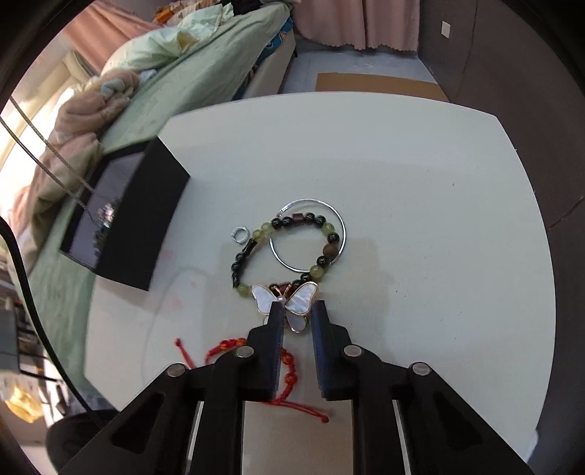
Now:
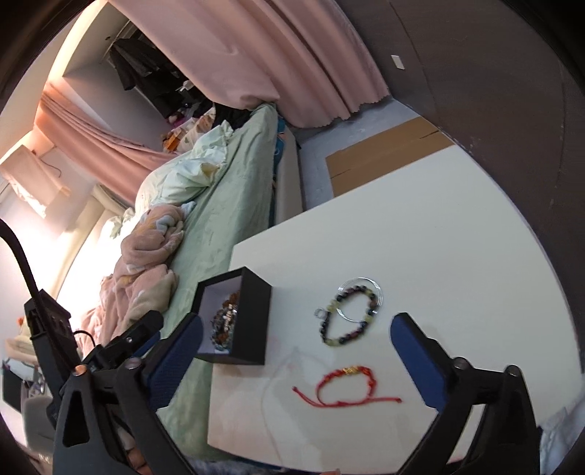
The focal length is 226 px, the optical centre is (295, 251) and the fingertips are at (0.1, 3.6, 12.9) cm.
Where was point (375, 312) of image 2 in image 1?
[330, 263]
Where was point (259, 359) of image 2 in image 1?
[142, 282]
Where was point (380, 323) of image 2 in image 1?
[333, 284]
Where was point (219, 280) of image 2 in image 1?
[126, 153]
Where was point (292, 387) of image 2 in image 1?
[176, 338]
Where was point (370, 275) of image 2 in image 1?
[337, 204]
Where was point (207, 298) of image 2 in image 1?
[108, 178]
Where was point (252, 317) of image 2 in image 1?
[142, 211]
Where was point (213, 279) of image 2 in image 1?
[119, 152]
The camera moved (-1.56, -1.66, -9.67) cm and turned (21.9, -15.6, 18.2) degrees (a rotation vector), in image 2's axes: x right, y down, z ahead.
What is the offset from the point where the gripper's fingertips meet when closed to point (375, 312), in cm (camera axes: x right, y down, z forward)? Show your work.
In image 1: (330, 263)
Lens distortion: too large to triangulate
Estimated depth ≈ 21.1 cm
Right of the camera ≈ 8.1 cm
Down from the camera ≈ 6.1 cm
Offset = (right, down, depth) − fingertips = (8.1, 6.1, 21.1) − (0.1, 3.6, 12.9) = (8.0, 2.5, 8.2) cm
Between the fingers? no
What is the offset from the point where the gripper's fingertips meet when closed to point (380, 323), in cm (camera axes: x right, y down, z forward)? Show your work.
In image 1: (333, 284)
Lens distortion: too large to triangulate
Estimated depth ≈ 20.2 cm
Right of the camera ≈ 8.4 cm
Down from the camera ≈ 7.1 cm
Offset = (right, down, depth) − fingertips = (8.4, 7.1, 20.2) − (0.1, 3.6, 12.9) = (8.3, 3.5, 7.3) cm
Between the fingers? no
